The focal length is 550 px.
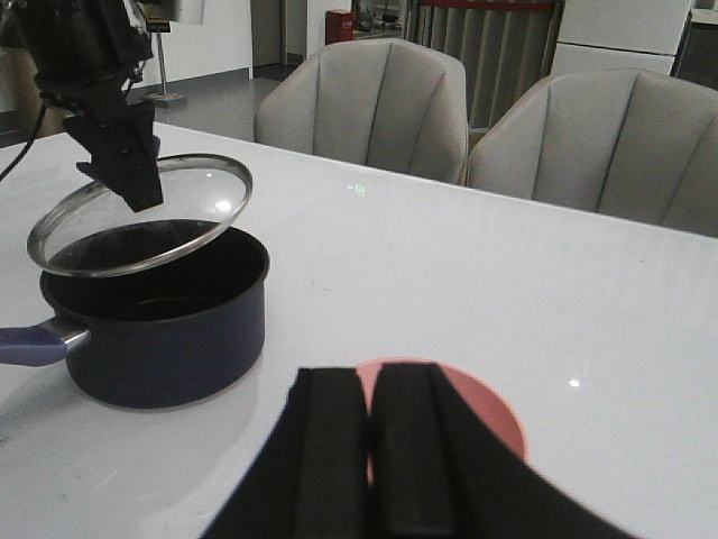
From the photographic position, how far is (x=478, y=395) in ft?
1.27

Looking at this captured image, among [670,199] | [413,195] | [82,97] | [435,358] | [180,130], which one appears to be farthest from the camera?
[180,130]

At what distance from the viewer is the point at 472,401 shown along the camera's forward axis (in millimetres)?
389

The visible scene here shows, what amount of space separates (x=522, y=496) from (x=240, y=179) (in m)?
0.41

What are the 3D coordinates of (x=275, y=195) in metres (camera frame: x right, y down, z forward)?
(-0.120, -0.091, 0.823)

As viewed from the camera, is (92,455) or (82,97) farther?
(92,455)

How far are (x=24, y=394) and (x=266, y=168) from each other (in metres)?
0.57

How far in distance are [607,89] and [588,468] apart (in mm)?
875

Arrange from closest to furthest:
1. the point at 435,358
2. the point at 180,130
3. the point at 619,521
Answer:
the point at 619,521
the point at 435,358
the point at 180,130

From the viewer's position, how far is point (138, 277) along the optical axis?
1.720ft

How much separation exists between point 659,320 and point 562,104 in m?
0.62

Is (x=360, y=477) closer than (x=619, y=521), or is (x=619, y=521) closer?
(x=360, y=477)

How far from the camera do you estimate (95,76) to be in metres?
0.35

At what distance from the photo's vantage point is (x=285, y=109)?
1236 millimetres

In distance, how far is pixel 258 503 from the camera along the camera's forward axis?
0.226 ft

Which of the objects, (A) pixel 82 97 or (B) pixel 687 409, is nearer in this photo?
(A) pixel 82 97

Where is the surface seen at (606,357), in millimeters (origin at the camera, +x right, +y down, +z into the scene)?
(232, 94, 516)

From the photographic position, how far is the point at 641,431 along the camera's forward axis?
0.43 meters

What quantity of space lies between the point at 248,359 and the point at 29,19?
0.28 m

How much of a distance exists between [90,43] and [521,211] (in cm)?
63.0

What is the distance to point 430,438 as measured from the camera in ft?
0.29

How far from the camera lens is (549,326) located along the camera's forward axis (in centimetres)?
55.8

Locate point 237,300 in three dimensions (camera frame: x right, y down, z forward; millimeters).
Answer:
(-88, 32, 410)
